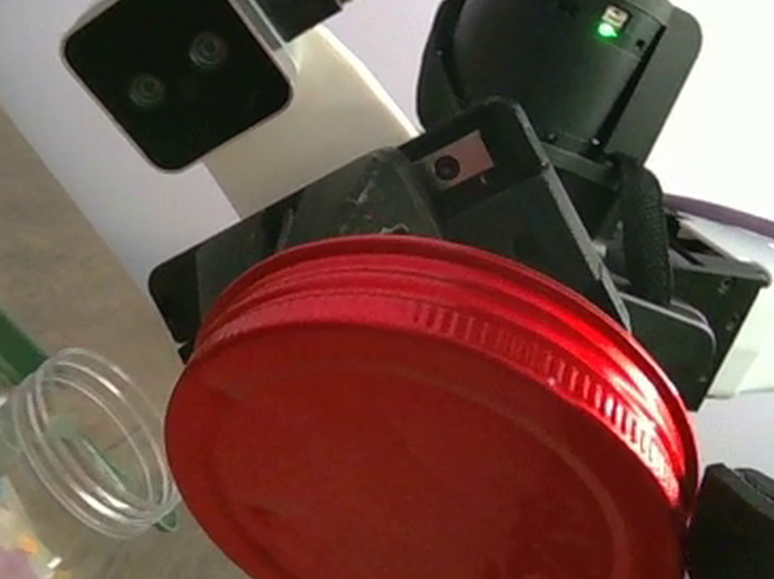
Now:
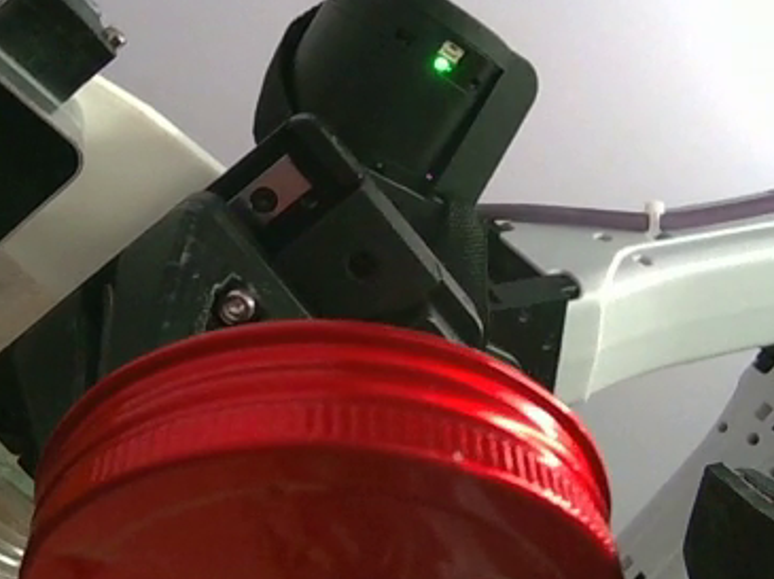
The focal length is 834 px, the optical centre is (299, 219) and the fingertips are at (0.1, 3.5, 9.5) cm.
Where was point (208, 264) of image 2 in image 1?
[382, 208]
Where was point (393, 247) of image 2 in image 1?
[558, 235]
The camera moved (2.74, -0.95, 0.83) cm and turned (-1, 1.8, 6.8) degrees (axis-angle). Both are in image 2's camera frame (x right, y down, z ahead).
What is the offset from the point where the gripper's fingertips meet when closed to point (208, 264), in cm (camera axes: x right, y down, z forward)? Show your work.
Match in image 1: (382, 208)
Lens distortion: small
Without the rotation = (382, 208) rotated by (1, -1.8, -6.8) degrees = (353, 185)
Parallax in x = 353 - 208 = 145 px
Pixels from centre = 353 - 299 = 54 px
Depth = (focal length * move right - pixels from centre * move ahead) / parallax = (834 * 2.74 - 54 * 0.83) / 145 = (2285.16 - 44.82) / 145 = 2240.34 / 145 = 15.5 cm
Right of the camera = (x - centre x) * depth / focal length = (208 - 299) * 15.5 / 834 = -1.7 cm
Down from the camera = (y - centre y) * depth / focal length = (264 - 219) * 15.5 / 834 = 0.8 cm
Offset = (right, down, depth) - fingertips = (-1.7, 0.8, 15.5) - (0.1, 3.5, 9.5) = (-1.8, -2.7, 6.0) cm
Between the fingers? no
